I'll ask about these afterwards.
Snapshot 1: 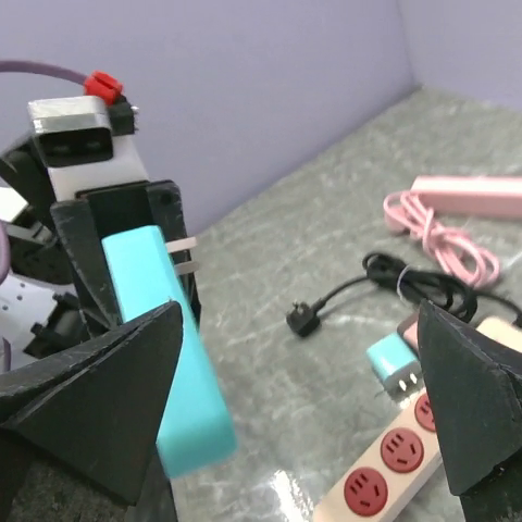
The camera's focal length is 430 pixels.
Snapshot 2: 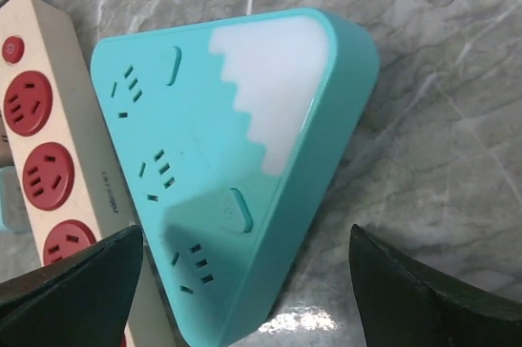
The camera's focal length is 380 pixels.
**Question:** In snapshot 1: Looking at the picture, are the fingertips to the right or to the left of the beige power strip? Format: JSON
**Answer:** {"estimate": "left"}

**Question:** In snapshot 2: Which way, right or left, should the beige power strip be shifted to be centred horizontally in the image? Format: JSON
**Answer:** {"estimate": "right"}

